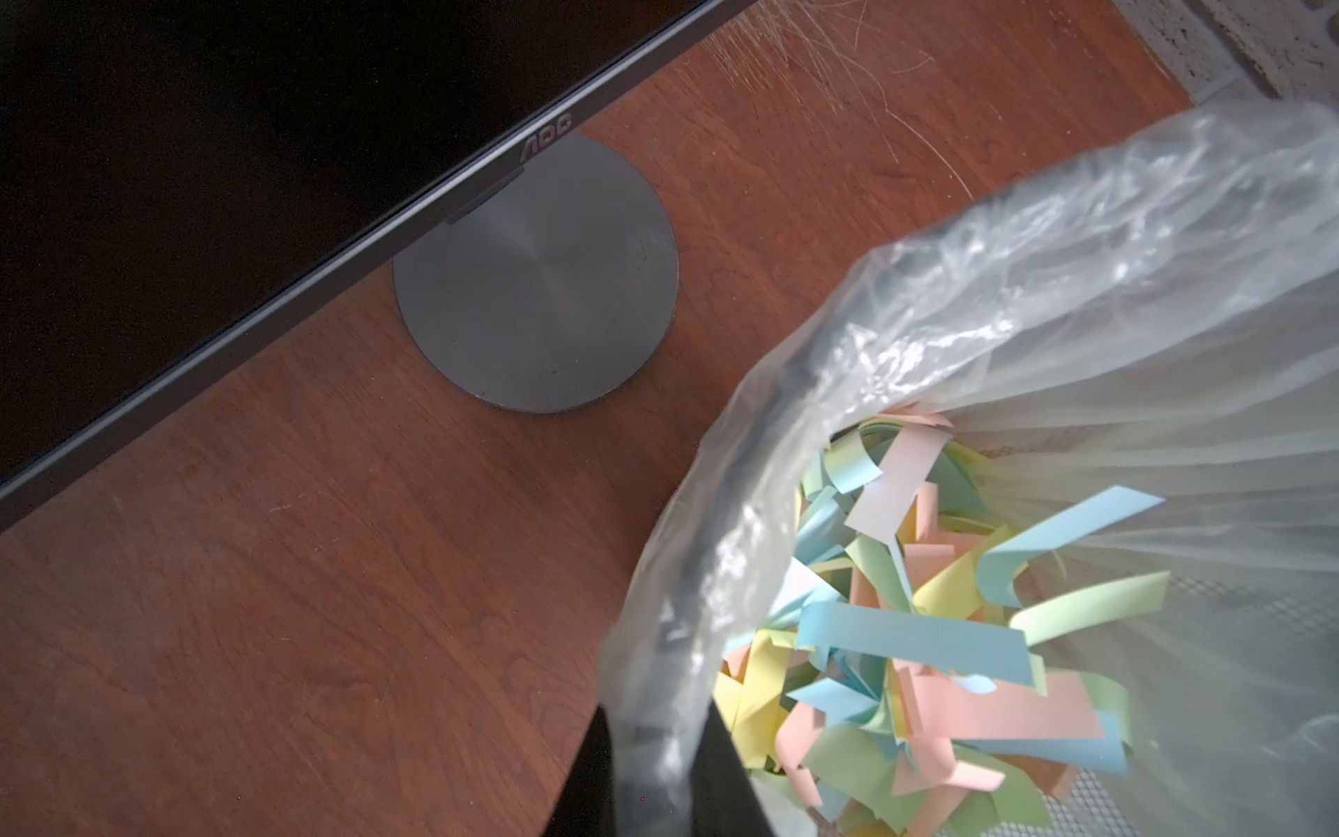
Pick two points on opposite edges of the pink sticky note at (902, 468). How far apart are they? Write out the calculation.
True size ≈ 5.6 cm
Opposite edges: (867, 535), (925, 426)
Apparent size = √((925 - 867)² + (535 - 426)²) = 123 px
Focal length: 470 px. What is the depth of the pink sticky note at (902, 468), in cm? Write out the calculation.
Distance from the camera = focal length · true size / apparent size = 470 · 5.6 / 123 = 21.4 cm
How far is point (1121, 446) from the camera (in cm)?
15.9
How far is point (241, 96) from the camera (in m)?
0.114
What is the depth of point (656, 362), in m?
0.332
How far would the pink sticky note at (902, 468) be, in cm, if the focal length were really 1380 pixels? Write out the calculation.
Distance from the camera = focal length · true size / apparent size = 1380 · 5.6 / 123 = 62.8 cm
